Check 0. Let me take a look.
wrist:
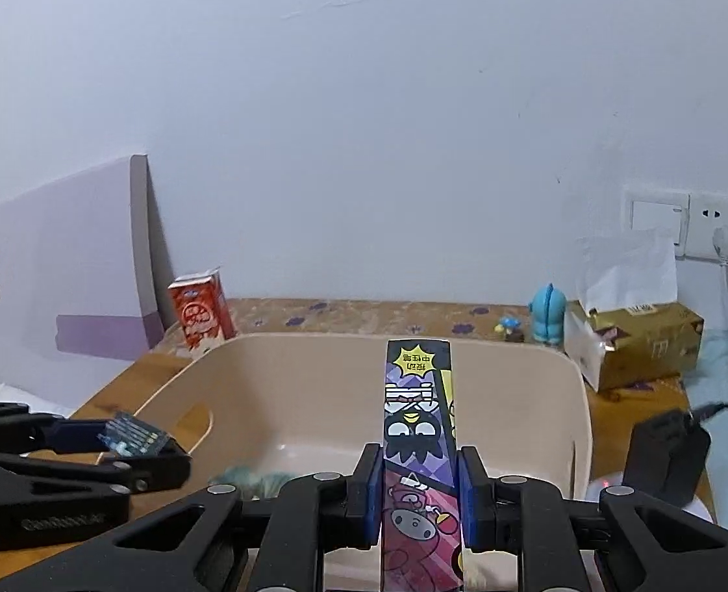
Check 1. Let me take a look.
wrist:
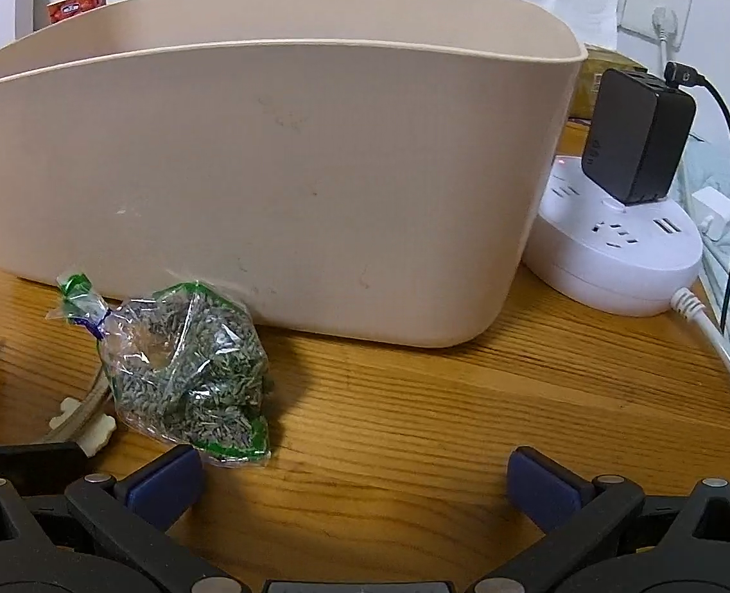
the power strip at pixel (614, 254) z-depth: 20 cm
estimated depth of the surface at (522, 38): 23 cm
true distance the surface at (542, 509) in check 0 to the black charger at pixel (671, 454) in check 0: 22 cm
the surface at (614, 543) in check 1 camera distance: 7 cm
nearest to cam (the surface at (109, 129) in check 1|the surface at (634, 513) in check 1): the surface at (634, 513) in check 1
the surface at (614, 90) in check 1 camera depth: 21 cm
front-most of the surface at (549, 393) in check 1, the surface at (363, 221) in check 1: the surface at (363, 221) in check 1
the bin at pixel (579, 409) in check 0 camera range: 27 cm
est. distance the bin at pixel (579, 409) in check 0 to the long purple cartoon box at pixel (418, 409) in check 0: 18 cm
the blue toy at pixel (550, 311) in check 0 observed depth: 55 cm
